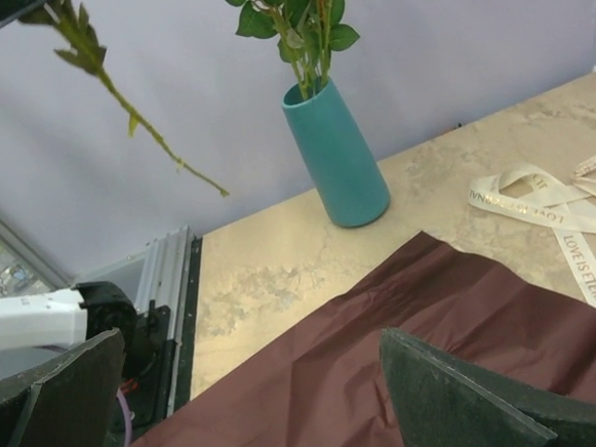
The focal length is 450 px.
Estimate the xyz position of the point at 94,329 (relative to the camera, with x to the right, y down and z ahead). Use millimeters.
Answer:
(-258, 135, 541)

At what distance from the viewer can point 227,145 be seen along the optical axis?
2.511 feet

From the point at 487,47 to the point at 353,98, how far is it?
8.41 inches

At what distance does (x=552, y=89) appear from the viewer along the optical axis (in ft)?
2.395

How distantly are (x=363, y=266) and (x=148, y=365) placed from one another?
13.27 inches

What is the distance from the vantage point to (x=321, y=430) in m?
0.473

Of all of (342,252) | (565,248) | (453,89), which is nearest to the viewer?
(565,248)

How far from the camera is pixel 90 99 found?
2.264 feet

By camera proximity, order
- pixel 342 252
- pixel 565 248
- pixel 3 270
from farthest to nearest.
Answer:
pixel 3 270 > pixel 342 252 > pixel 565 248

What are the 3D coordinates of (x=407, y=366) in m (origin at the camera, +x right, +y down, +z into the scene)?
(0.029, 0.038, 0.121)

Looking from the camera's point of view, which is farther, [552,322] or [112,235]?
[112,235]

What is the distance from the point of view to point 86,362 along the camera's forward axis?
0.348 feet

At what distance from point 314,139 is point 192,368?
1.163 feet

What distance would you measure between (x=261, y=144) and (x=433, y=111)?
293mm

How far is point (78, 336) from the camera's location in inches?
20.82

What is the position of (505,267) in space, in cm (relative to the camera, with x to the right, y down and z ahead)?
(22.8, 4.9, 51.3)

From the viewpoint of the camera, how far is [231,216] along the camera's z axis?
0.855 m

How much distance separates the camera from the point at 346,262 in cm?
63.8

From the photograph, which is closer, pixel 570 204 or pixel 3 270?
pixel 570 204

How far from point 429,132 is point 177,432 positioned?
24.00 inches

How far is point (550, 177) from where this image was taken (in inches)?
23.45

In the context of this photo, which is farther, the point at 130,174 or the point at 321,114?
the point at 130,174

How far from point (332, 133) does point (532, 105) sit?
0.355 meters
